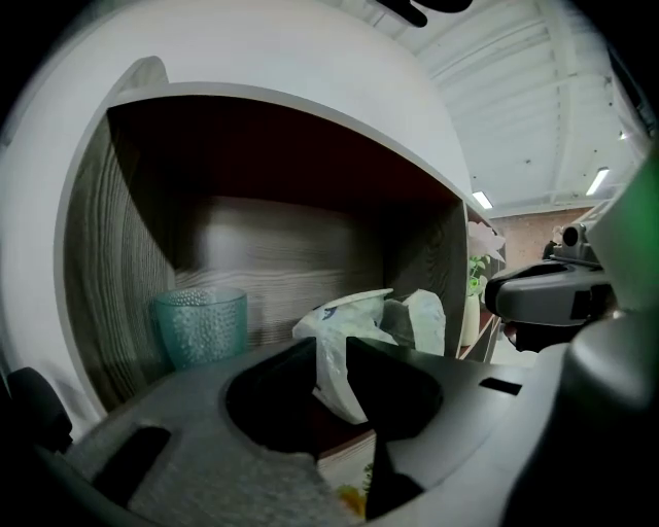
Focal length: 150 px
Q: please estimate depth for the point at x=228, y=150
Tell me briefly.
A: Seen from the camera, the point at x=228, y=150 lies at a depth of 79 mm.
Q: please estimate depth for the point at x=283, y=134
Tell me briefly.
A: Seen from the camera, the point at x=283, y=134 lies at a depth of 73 mm.
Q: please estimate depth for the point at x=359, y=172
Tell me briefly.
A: Seen from the camera, the point at x=359, y=172 lies at a depth of 116 mm.
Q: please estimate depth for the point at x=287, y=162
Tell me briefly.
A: Seen from the camera, the point at x=287, y=162 lies at a depth of 102 mm.
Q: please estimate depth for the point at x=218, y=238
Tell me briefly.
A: Seen from the camera, the point at x=218, y=238 lies at a depth of 150 mm.
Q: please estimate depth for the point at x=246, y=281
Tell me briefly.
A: Seen from the camera, the point at x=246, y=281 lies at a depth of 164 mm.
